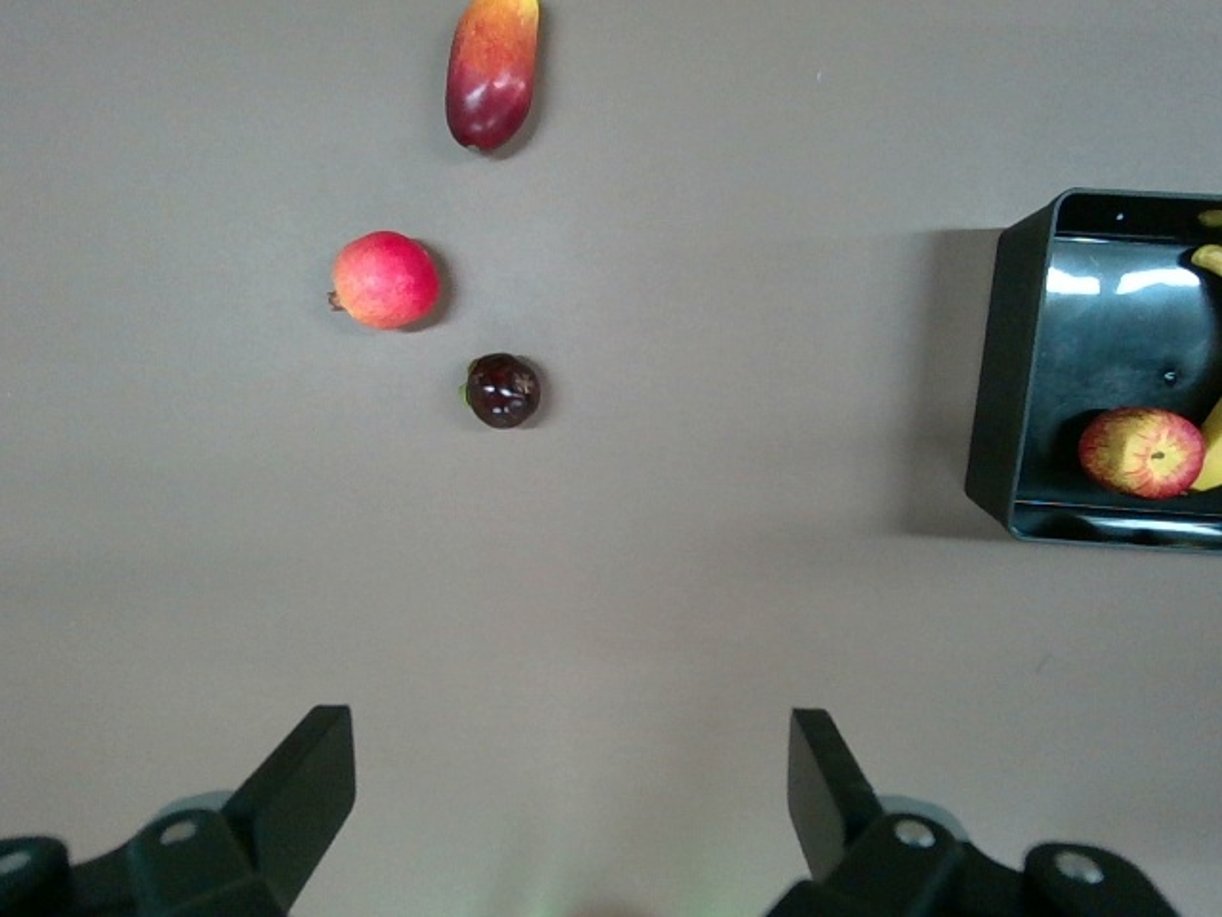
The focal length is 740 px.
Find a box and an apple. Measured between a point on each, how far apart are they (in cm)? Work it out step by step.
Box: at (997, 363), depth: about 57.0 cm
Apple: at (1142, 449), depth: about 54.3 cm
Gap across the image: about 11.6 cm
Depth gap = 57.0 - 54.3 = 2.7 cm
Straight-line distance = sqrt(gap across the image^2 + depth gap^2) = sqrt(11.6^2 + 2.7^2) = 11.9 cm
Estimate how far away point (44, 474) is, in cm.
66.8
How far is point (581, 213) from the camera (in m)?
0.60
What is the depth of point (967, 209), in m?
0.59
